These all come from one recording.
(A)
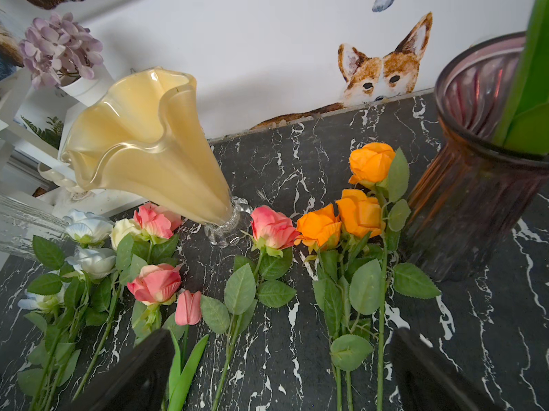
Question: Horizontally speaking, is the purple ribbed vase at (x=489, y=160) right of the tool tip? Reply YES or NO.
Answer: YES

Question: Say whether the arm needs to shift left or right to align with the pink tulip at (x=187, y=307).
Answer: left

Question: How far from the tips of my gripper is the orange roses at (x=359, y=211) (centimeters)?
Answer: 23.2

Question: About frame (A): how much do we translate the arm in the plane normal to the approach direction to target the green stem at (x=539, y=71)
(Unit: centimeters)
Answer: right 11.3; up 9.3

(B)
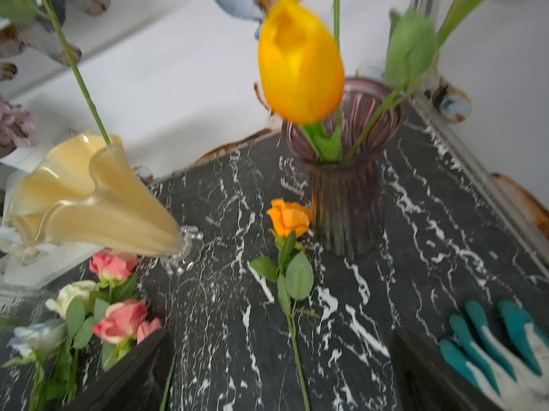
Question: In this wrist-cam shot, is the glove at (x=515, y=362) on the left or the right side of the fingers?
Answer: right

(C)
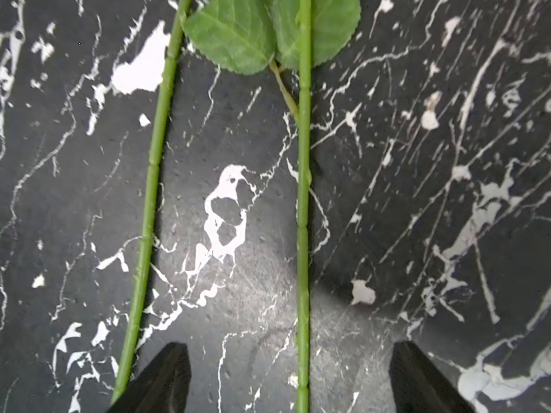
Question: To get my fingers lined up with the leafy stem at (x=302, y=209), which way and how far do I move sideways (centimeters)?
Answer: right 0.4

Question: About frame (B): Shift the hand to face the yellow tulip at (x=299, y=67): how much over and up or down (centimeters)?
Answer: right 0.5; up 9.2

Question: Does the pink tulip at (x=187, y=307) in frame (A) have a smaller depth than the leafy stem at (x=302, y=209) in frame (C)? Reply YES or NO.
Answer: NO

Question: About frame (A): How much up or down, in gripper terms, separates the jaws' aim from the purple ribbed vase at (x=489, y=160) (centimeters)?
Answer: up 5.5

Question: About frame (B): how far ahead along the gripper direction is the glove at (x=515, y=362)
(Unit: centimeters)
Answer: 8.0

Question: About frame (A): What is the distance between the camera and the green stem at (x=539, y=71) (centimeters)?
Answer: 10.2

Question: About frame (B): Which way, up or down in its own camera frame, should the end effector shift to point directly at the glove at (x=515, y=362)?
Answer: down

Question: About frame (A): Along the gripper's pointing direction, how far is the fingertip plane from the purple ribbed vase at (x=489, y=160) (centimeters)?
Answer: 5.8

